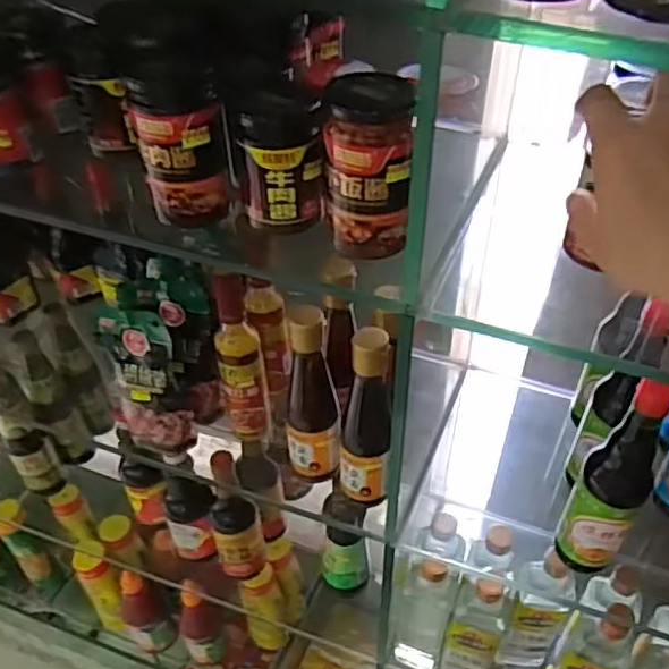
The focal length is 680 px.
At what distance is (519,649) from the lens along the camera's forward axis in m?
0.86

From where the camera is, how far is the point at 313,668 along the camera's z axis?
1.41 metres

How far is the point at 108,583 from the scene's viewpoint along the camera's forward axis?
124.2 centimetres

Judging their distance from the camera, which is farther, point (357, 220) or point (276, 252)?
point (276, 252)

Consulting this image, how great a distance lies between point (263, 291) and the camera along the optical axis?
2.467ft

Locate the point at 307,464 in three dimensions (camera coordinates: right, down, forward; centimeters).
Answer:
(-2.8, 14.1, 72.8)

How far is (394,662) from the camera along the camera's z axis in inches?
35.81

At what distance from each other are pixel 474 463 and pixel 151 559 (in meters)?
0.66

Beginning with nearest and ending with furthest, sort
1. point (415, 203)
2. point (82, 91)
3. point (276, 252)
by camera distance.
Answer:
point (415, 203) < point (82, 91) < point (276, 252)

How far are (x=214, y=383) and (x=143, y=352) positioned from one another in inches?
4.03

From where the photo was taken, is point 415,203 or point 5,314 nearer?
point 415,203

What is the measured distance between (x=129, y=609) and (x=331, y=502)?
0.55m

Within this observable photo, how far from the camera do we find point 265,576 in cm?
112.8

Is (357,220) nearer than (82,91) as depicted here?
Yes

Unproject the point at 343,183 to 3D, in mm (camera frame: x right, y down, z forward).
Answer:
(7, -104, 483)

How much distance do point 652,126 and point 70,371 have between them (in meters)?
1.01

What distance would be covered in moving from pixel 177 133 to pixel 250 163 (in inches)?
2.15

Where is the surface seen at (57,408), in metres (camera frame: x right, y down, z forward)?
(-0.444, 0.122, 1.126)

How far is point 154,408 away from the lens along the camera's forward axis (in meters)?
0.76

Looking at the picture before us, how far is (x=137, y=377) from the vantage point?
2.417 feet

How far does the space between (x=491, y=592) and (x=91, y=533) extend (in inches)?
33.82

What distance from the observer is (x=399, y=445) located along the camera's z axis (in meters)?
0.59

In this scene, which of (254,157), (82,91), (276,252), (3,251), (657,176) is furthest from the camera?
(3,251)
